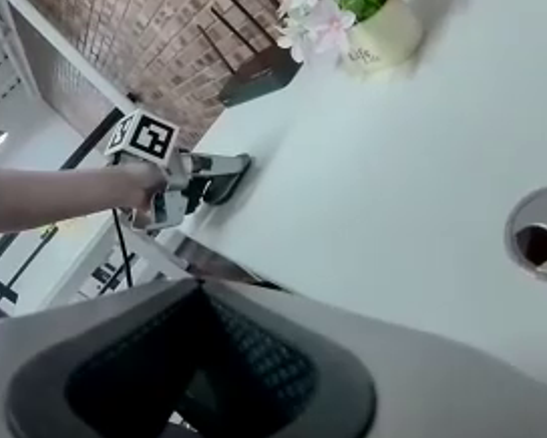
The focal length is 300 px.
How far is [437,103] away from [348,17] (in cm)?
13.4

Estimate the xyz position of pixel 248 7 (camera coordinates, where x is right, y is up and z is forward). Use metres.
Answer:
(-0.050, 0.599, 0.725)

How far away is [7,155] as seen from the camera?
9.672 ft

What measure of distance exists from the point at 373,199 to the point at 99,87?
1.931m

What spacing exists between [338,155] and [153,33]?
114.3cm

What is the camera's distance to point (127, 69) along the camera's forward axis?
4.959ft

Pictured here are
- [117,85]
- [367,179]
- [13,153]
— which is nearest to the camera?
[367,179]

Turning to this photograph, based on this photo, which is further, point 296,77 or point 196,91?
point 196,91

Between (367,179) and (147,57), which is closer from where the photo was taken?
(367,179)

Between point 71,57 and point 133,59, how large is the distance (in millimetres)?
488

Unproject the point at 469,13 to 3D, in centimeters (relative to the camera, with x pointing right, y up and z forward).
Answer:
(28.3, 25.2, 32.6)

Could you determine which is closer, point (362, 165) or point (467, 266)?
point (467, 266)

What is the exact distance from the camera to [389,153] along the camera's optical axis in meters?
0.315

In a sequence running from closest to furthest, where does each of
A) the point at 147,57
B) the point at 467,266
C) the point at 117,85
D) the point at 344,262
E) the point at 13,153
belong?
the point at 467,266 → the point at 344,262 → the point at 147,57 → the point at 117,85 → the point at 13,153

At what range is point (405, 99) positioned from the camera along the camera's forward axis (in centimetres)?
34.0

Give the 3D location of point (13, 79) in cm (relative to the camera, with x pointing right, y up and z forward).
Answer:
(-344.4, 168.7, 277.1)

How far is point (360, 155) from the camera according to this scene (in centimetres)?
34.3

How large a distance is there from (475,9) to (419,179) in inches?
11.01

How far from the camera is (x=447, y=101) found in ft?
0.958

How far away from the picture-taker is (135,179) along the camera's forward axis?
1.249 feet

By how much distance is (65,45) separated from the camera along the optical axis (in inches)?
52.83

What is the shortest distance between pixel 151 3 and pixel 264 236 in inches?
41.45

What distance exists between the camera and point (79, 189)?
0.336 metres
